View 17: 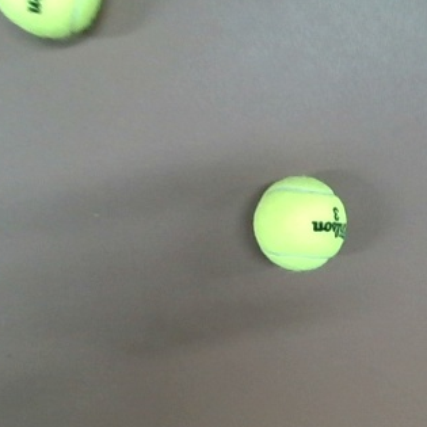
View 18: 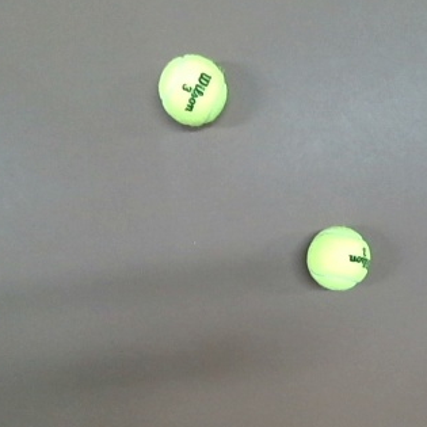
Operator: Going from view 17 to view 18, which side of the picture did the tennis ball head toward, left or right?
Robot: Left
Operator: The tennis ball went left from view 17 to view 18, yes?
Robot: Yes
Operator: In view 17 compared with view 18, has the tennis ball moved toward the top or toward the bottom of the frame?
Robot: Toward the bottom
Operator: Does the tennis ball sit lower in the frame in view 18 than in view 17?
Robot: No
